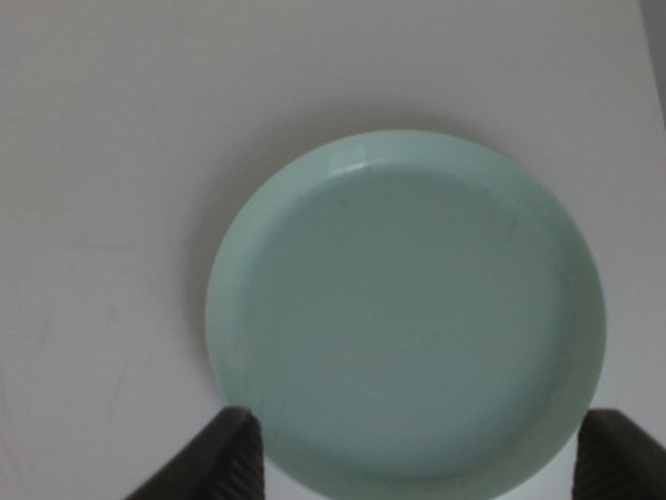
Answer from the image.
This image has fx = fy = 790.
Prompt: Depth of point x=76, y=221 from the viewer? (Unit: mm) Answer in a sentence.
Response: It's roughly 391 mm from the lens.

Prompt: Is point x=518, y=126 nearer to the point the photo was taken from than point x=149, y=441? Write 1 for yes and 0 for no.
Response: 0

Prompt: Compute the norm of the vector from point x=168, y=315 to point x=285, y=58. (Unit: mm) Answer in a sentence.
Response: I get 153 mm.

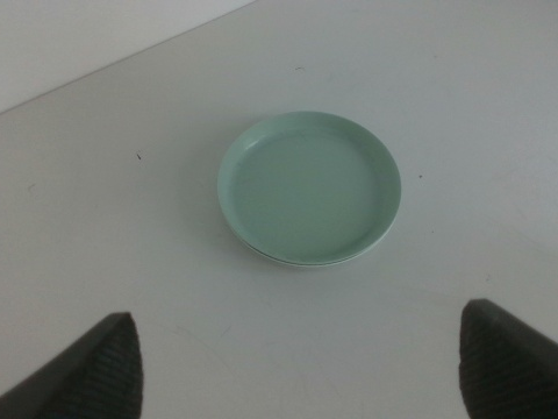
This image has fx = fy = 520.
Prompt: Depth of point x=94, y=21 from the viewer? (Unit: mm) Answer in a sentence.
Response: It's roughly 603 mm from the lens.

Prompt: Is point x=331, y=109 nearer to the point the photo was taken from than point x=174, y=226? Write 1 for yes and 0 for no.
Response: 0

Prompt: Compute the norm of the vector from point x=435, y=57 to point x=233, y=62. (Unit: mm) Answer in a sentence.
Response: I get 256 mm.

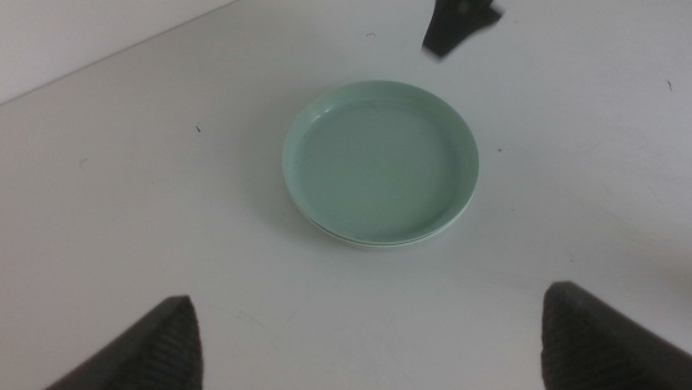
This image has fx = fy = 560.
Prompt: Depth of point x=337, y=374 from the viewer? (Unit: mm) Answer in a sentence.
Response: It's roughly 454 mm from the lens.

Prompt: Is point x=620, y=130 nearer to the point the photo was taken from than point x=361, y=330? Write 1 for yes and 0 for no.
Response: 0

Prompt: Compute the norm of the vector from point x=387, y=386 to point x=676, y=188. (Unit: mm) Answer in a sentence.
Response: I get 335 mm.

